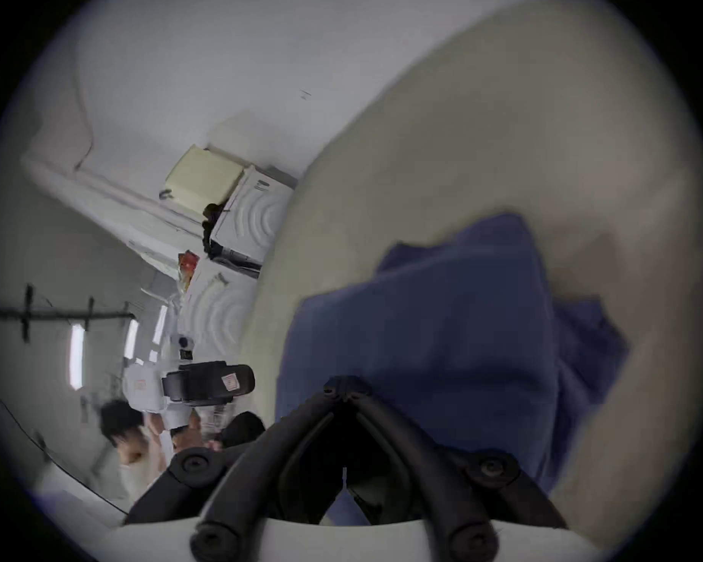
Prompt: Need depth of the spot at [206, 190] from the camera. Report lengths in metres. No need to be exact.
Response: 1.08 meters

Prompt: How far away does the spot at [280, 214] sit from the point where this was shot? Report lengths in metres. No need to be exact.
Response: 1.23 meters

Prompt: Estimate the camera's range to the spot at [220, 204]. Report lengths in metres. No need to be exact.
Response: 1.12 meters

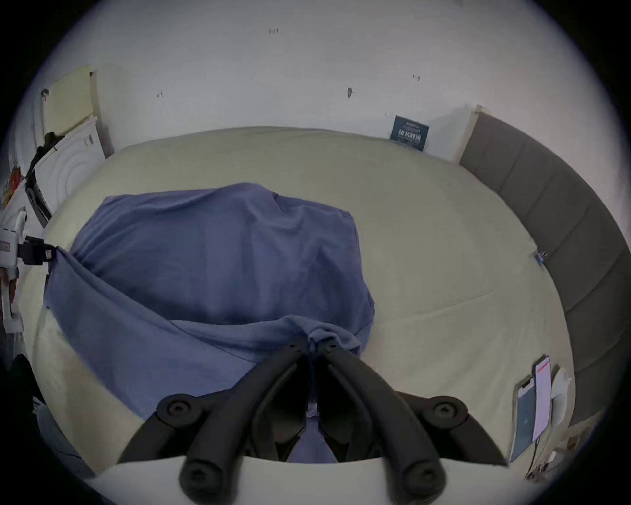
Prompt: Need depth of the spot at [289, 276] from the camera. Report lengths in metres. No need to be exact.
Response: 0.18 meters

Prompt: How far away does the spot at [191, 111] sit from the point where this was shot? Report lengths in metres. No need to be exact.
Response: 0.61 meters

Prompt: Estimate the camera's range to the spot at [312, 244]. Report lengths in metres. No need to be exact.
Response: 0.20 meters

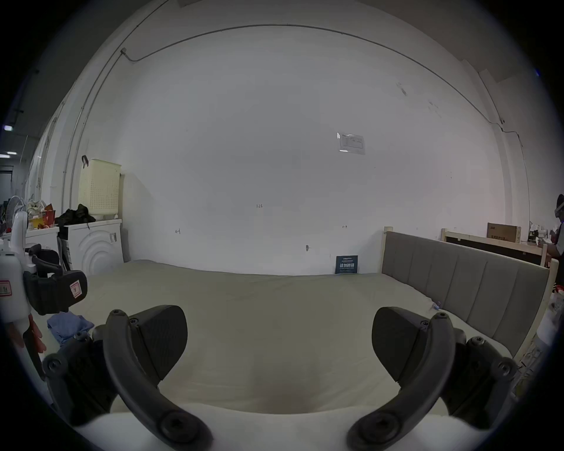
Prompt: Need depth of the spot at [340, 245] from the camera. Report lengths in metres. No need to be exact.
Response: 1.15 meters

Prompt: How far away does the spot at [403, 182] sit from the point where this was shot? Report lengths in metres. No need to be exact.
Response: 1.13 meters

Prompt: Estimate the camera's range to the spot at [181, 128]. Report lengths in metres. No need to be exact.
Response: 1.04 meters

